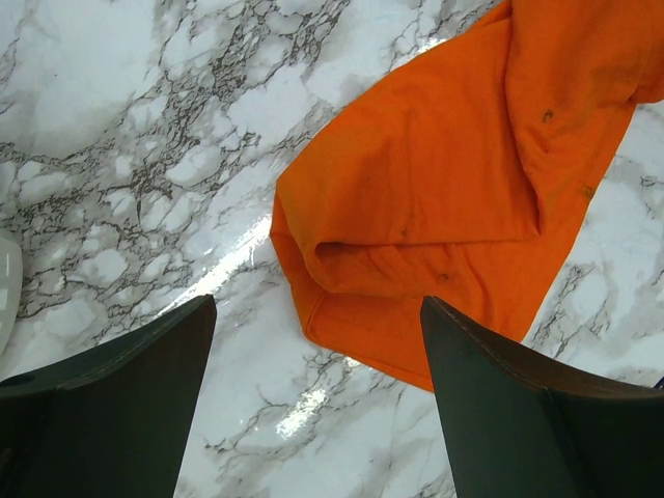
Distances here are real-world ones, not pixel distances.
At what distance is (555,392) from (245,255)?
24.4cm

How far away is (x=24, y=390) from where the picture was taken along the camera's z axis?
0.064 metres

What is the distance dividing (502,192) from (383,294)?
0.411ft

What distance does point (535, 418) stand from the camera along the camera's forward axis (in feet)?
0.219

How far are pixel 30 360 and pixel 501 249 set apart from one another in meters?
0.341

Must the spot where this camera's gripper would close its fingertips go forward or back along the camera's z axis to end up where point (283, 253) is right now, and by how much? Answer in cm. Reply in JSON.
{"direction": "forward", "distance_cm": 12.8}

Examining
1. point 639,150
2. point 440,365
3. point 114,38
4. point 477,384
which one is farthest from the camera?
point 639,150

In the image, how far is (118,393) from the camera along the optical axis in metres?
0.084

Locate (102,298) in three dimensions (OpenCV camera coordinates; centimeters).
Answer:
(-16.1, 3.1, 27.8)

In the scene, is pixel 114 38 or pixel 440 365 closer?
pixel 440 365

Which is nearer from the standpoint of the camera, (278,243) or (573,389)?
(573,389)

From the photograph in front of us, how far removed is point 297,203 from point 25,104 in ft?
0.645

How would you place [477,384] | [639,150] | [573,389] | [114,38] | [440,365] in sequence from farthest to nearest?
[639,150] → [114,38] → [440,365] → [477,384] → [573,389]

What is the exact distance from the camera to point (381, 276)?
0.249 meters

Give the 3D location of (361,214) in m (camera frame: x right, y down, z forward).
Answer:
(0.016, -0.024, 0.250)

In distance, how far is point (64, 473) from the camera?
69 mm

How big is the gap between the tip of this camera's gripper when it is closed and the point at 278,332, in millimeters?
150

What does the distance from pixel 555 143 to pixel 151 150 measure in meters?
0.281

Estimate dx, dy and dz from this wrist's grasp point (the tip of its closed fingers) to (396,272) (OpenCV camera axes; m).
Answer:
(0.046, -0.007, 0.110)

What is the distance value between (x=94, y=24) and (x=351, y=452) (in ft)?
1.146

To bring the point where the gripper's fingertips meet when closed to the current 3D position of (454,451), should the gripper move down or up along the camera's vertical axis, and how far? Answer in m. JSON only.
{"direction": "down", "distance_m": 0.036}

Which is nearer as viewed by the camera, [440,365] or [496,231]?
[440,365]

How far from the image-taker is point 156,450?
10.1cm

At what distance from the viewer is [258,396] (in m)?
0.291

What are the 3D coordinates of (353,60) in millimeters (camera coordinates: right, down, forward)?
(13, -137, 287)

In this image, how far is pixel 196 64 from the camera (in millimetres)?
277

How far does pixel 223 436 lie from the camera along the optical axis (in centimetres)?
29.0
